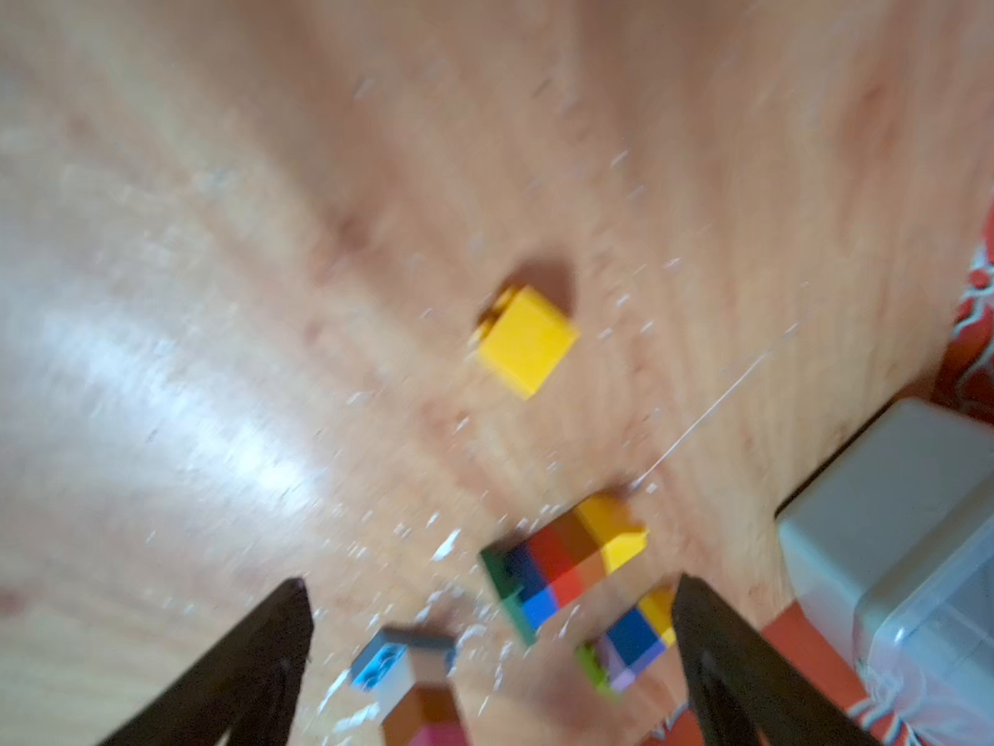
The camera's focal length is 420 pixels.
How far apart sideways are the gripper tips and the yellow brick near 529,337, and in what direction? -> Right: 17 mm.
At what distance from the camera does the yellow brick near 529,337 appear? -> About 172 mm.
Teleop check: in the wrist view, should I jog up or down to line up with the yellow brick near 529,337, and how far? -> Up: 19 mm.
